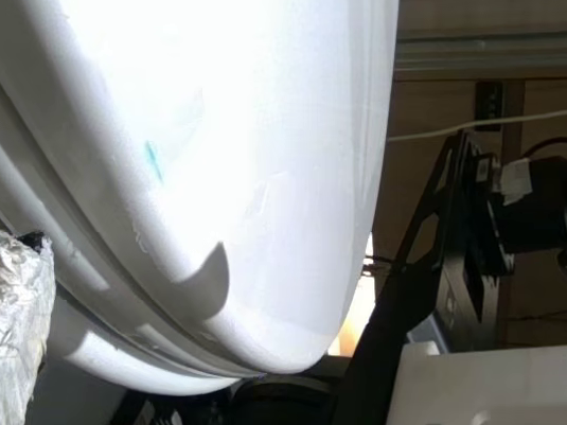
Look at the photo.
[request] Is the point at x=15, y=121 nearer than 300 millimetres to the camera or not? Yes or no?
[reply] Yes.
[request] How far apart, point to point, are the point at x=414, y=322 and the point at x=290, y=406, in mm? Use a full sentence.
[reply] The point at x=290, y=406 lies at a distance from the point at x=414, y=322 of about 112 millimetres.
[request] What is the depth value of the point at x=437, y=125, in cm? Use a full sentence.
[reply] Looking through the camera, the point at x=437, y=125 is about 123.7 centimetres away.
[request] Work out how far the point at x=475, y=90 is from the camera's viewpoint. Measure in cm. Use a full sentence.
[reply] The depth of the point at x=475, y=90 is 119.5 centimetres.
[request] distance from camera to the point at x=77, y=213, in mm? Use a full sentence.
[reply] The point at x=77, y=213 lies at roughly 131 millimetres from the camera.
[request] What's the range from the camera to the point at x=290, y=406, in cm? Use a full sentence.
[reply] The depth of the point at x=290, y=406 is 50.6 centimetres.
